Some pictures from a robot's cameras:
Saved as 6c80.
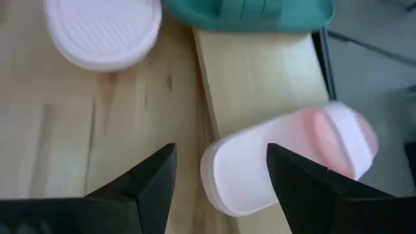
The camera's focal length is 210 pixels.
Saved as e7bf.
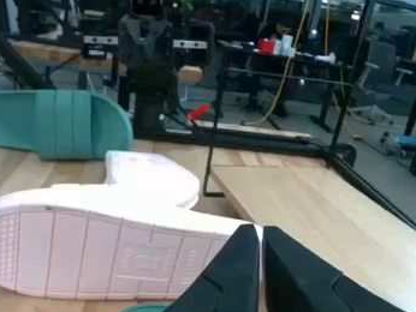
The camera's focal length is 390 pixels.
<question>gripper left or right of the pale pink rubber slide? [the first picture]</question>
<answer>left</answer>
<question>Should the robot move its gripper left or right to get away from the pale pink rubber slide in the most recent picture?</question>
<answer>right</answer>
